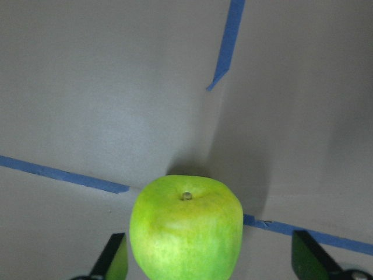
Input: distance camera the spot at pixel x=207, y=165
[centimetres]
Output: 22.1 cm
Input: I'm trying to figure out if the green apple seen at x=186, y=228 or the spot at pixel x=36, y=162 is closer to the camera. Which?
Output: the green apple seen at x=186, y=228
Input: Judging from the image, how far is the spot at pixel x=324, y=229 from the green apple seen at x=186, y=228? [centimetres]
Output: 12.9 cm
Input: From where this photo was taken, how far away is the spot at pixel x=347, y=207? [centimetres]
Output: 21.5 cm
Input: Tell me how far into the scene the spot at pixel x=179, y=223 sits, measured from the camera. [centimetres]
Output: 16.4 cm
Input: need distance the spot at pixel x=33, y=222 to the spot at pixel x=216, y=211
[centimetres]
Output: 18.9 cm
